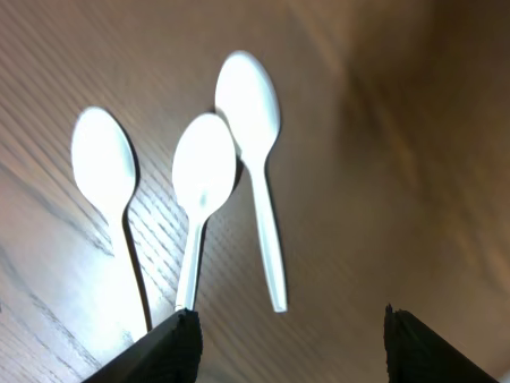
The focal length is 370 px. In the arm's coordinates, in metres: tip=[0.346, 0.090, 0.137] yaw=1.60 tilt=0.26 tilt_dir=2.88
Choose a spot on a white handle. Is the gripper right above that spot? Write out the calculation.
White handle: pixel (264, 206)
Spot straight below the gripper: (270, 205)
Gap right in the image ≈ -0.004 m
Gap up in the image ≈ -0.001 m
Image right, in the arm's axes = (cos(yaw), sin(yaw)) = (cos(1.60), sin(1.60)) = (-0.029, 1.000)
Image up, in the arm's axes = (-sin(yaw), cos(yaw)) = (-1.000, -0.029)
Move = gap right × image right + gap up × image up = -0.004 × (-0.029, 1.000) + (-0.001) × (-1.000, -0.029) = (0.001, -0.004) m
Target = tip + move = (0.346, 0.090) + (0.001, -0.004) = (0.347, 0.086) m
Distance to move = √(0.001² + (-0.004)²) = 0.004 m
Lined up (within 0.02 m)? 0.004 < 0.02, so yes
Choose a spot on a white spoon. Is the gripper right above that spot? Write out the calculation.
White spoon: pixel (102, 158)
Spot straight below the gripper: (270, 205)
Gap right in the image ≈ -0.102 m
Gap up in the image ≈ 0.031 m
Image right, in the arm's axes = (cos(yaw), sin(yaw)) = (cos(1.60), sin(1.60)) = (-0.029, 1.000)
Image up, in the arm's axes = (-sin(yaw), cos(yaw)) = (-1.000, -0.029)
Move = gap right × image right + gap up × image up = -0.102 × (-0.029, 1.000) + 0.031 × (-1.000, -0.029) = (-0.028, -0.103) m
Target = tip + move = (0.346, 0.090) + (-0.028, -0.103) = (0.318, -0.013) m
Distance to move = √((-0.028)² + (-0.103)²) = 0.107 m
Lined up (within 0.02 m)? 0.107 ≥ 0.02, so no
